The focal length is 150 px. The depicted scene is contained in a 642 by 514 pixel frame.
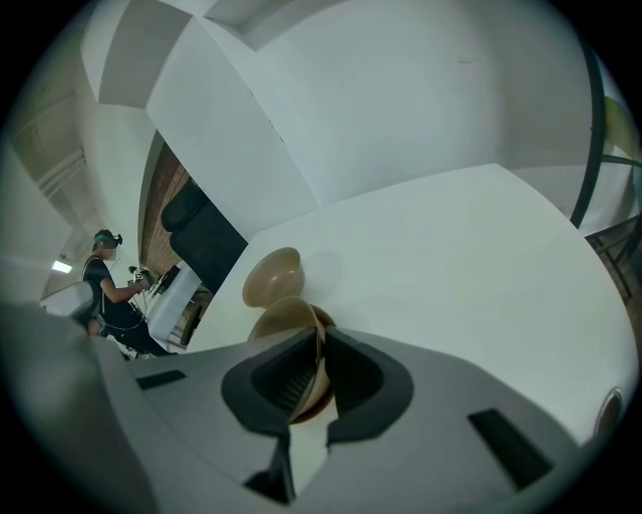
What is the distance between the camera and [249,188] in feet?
1.395

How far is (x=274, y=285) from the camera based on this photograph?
0.263 meters

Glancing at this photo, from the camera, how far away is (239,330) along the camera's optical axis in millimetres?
244

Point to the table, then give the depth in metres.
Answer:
(452, 262), 0.154 metres

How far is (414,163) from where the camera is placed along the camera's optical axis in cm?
31.9

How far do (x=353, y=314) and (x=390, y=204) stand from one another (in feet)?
0.767

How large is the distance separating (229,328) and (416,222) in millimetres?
401

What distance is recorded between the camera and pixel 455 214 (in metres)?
0.193

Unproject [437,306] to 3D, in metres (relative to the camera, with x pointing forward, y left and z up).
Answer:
(0.134, -0.126, -0.057)

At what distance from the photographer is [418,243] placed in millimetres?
198

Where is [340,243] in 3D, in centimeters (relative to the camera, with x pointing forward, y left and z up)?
(28.0, -3.8, 1.9)

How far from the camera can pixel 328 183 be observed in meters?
0.402

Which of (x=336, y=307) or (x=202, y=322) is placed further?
(x=202, y=322)

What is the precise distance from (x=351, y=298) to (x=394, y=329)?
6.7cm

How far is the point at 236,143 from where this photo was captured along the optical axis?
1.065ft

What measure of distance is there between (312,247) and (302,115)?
327 millimetres

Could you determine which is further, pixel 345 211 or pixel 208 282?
pixel 208 282

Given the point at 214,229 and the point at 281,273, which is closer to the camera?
the point at 281,273
